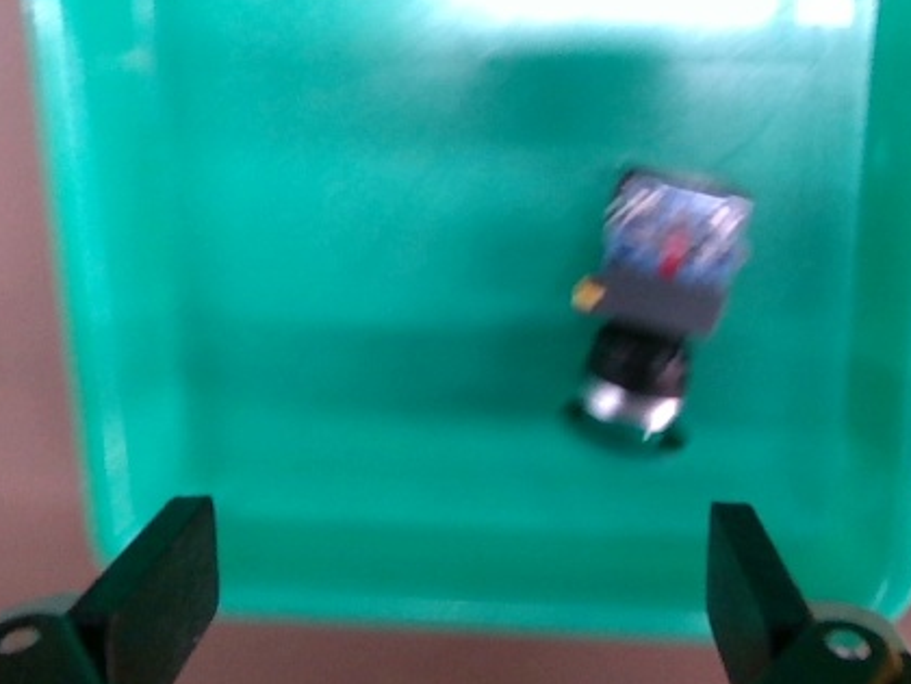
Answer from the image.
From the end effector's own viewpoint, up or down to point at the green-capped button at column 662, row 292? Answer in a sentence.
=> In the camera picture, the vertical way to aim at the green-capped button at column 662, row 292 is up.
In the direction the gripper is pointing, how far off is the green-capped button at column 662, row 292? Answer in a sentence.
=> Depth-wise, along the approach, the green-capped button at column 662, row 292 lies in front of the fingers by 6.6cm.
Before grasping the green-capped button at column 662, row 292, does the gripper need to go left? Return a boolean.
=> False
